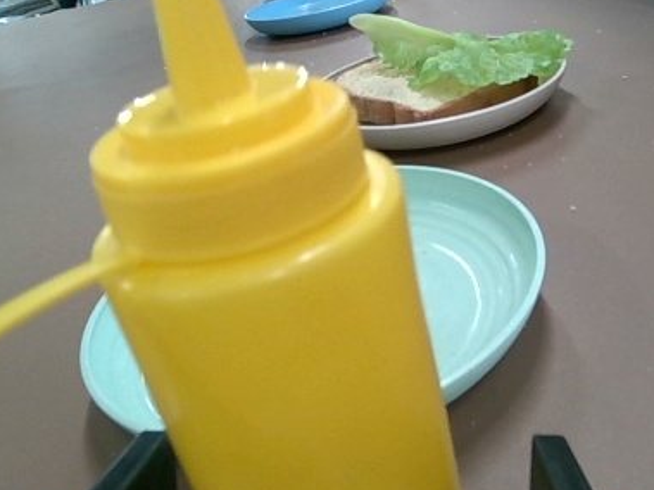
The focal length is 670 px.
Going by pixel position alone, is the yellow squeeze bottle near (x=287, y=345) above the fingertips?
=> yes
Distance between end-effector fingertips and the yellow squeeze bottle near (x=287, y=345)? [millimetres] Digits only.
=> 89
